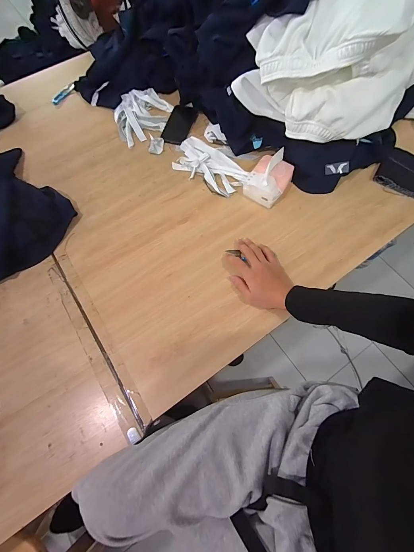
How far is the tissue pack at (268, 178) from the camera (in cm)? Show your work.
Endpoints: (283, 147), (247, 198)
Real size ≈ 16.5 cm
Size in the image = √((283 - 247)² + (198 - 147)²) = 62 px
Focal length ≈ 260 px
Depth = focal length × real size / size in the image = 260 × 16.5 / 62 = 69.2 cm
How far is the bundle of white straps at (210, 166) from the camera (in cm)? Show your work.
Endpoints: (179, 146), (243, 183)
Real size ≈ 21.4 cm
Size in the image = √((243 - 179)² + (183 - 146)²) = 74 px
Depth = focal length × real size / size in the image = 260 × 21.4 / 74 = 75.2 cm
